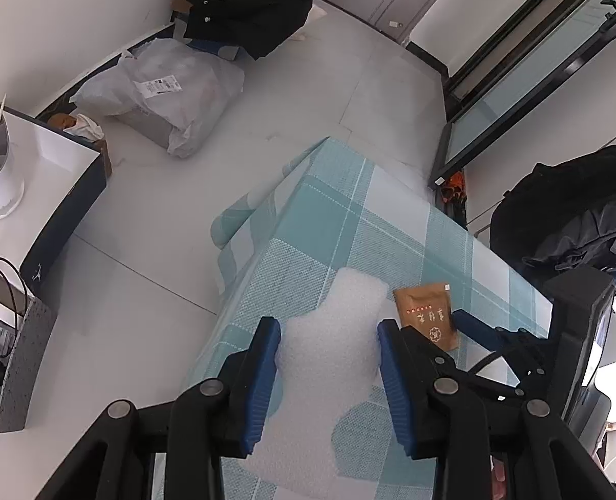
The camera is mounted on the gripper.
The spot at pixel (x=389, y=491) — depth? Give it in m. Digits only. 0.17
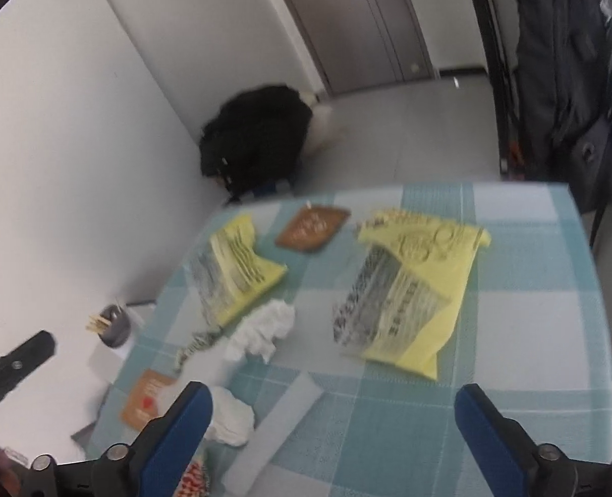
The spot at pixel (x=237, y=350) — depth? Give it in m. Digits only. 0.22
